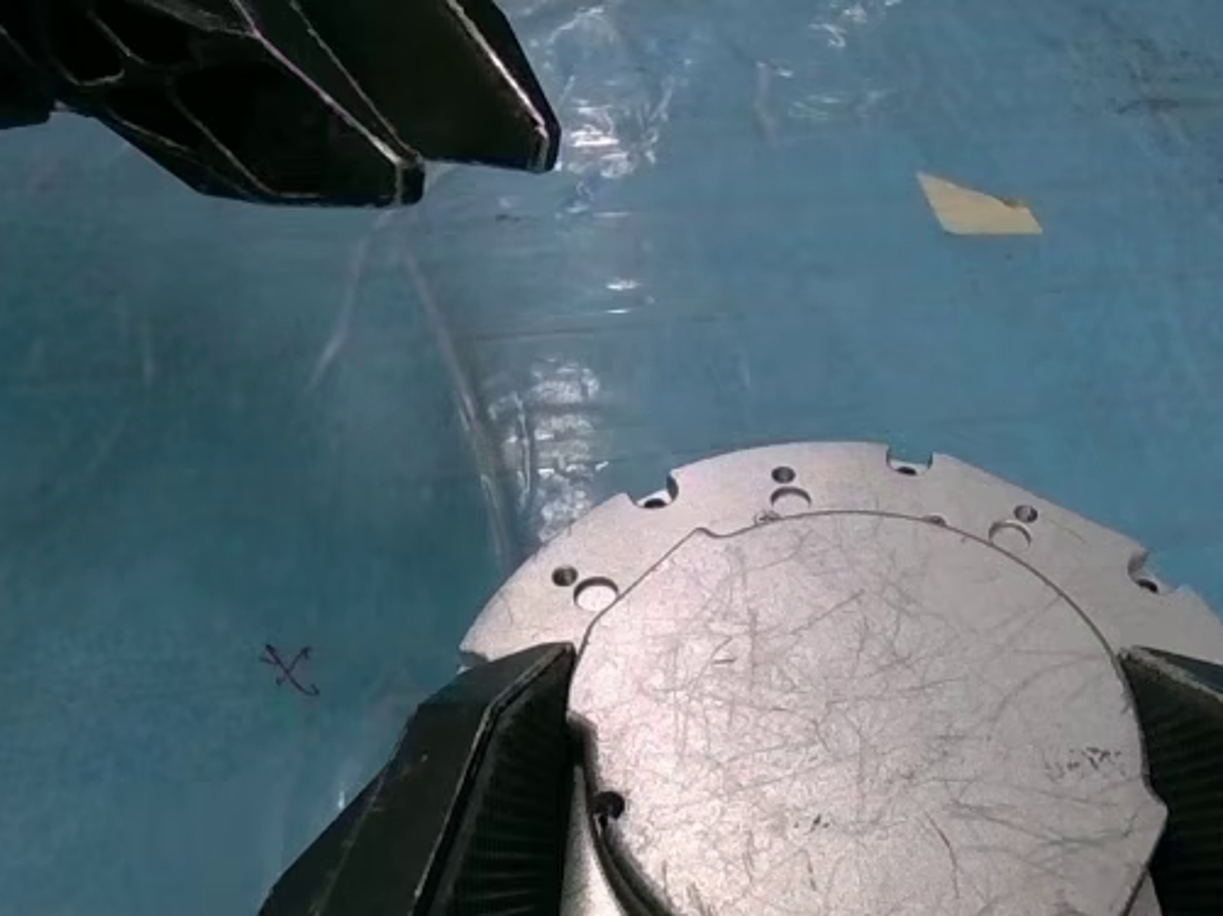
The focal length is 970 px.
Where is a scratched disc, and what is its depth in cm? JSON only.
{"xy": [872, 804], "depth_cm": 8.5}
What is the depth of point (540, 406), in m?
0.189
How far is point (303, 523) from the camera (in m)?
0.168
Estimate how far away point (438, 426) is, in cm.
18.5
